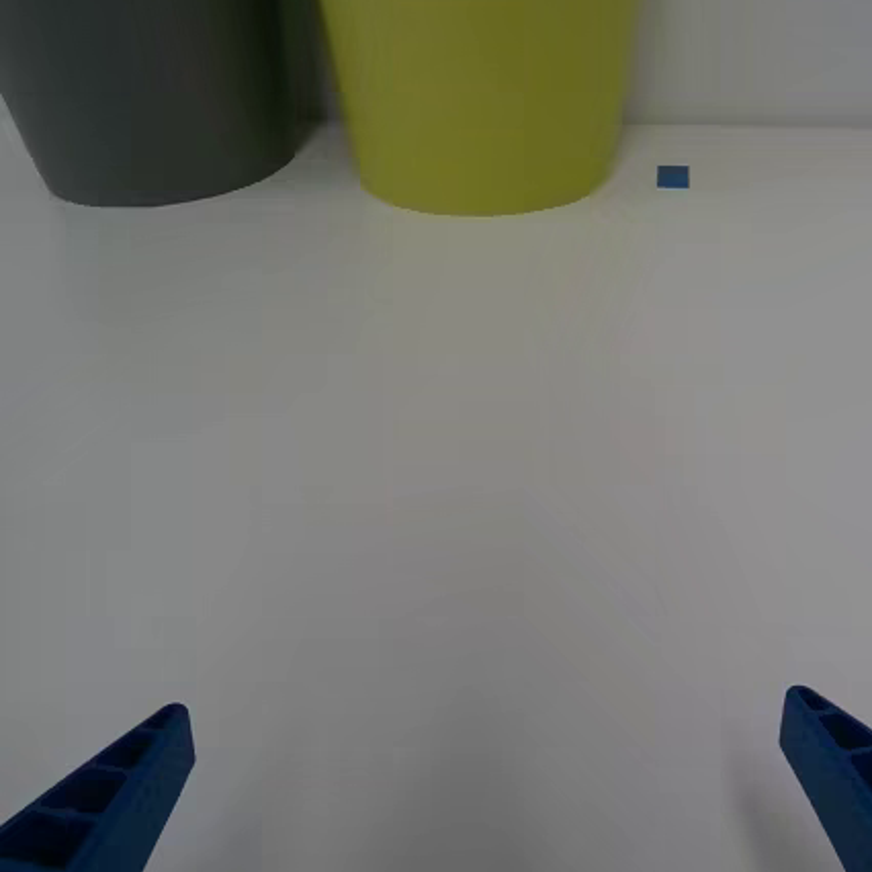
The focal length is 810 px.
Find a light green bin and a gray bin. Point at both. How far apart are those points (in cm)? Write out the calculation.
Light green bin: pixel (482, 17), depth ≈ 37.2 cm
Gray bin: pixel (144, 17), depth ≈ 40.4 cm
Gap across the image ≈ 17.3 cm
Depth gap = 40.4 - 37.2 = 3.2 cm
Straight-line distance = √(gap across the image² + depth gap²) = √(17.3² + 3.2²) = 17.6 cm
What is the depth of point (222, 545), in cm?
24.5
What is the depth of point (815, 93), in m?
0.54
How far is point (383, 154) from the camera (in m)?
0.44
